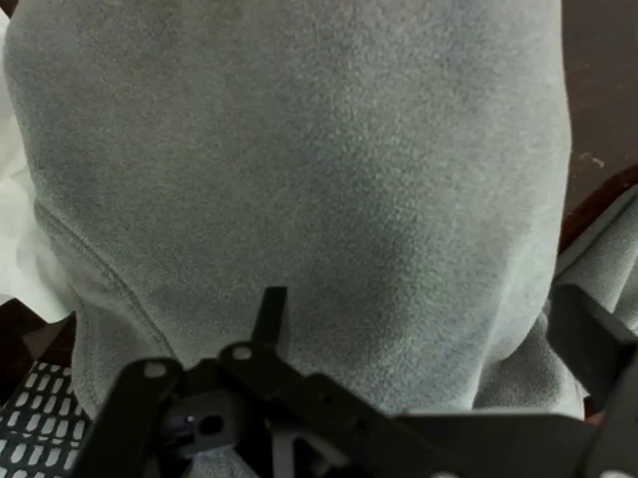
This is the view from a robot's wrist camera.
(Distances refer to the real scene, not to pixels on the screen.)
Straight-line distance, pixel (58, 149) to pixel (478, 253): 168 millimeters.
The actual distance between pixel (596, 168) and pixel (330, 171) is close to 200 millimeters.
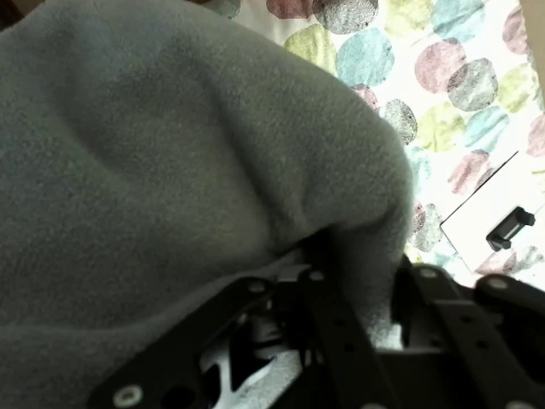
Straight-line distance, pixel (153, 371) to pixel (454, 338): 65 millimeters.
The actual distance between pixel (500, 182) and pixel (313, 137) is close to 1125 millimeters.
